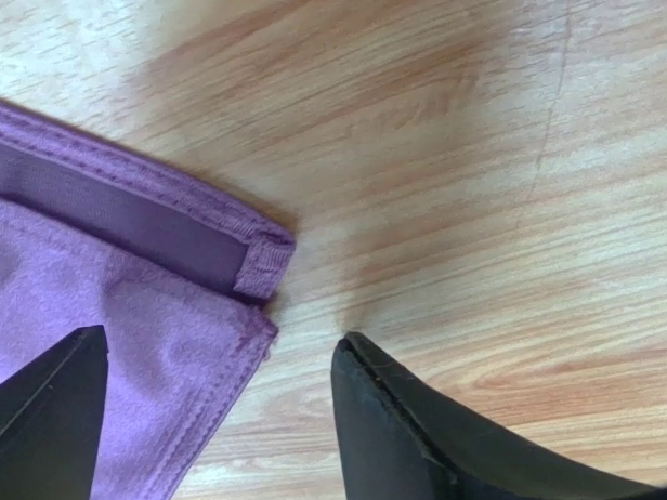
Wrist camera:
[INFO] camera proximity the point at x=520, y=451 vs the point at x=186, y=94: the point at x=520, y=451
[INFO] distance from camera to the point at x=151, y=391: 16.3 cm
[INFO] depth reading for the point at x=617, y=79: 11.9 cm
